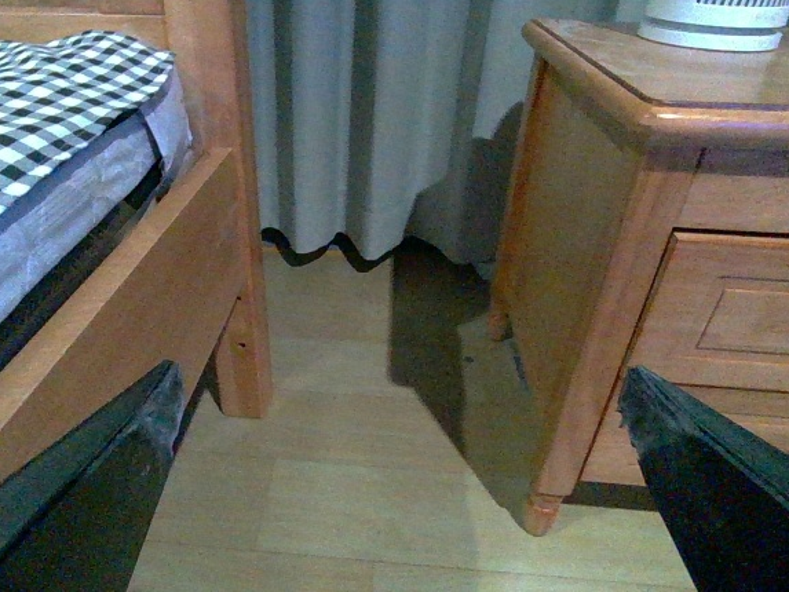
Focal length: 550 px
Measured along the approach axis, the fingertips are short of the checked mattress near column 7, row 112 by 254 mm.
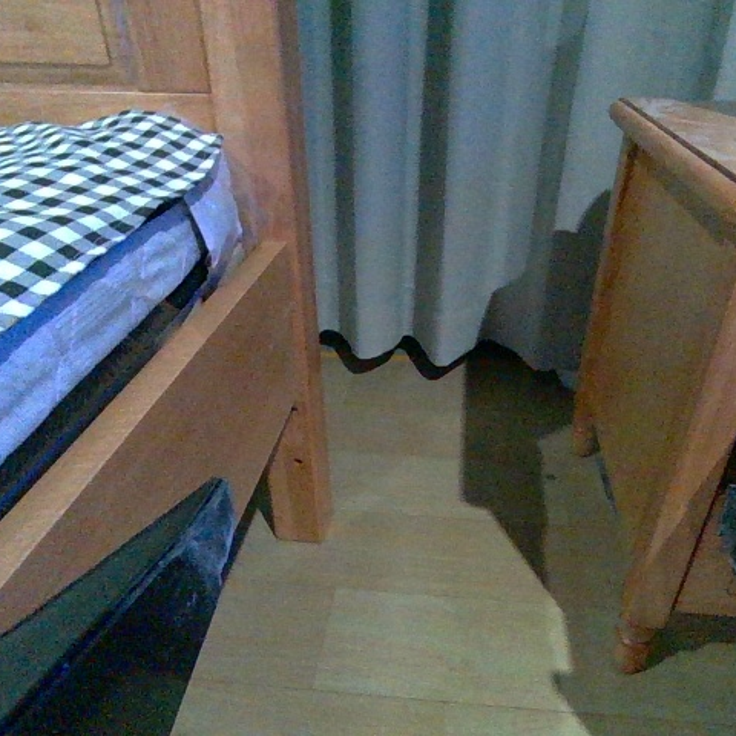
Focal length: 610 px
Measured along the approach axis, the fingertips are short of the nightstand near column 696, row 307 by 339 mm.
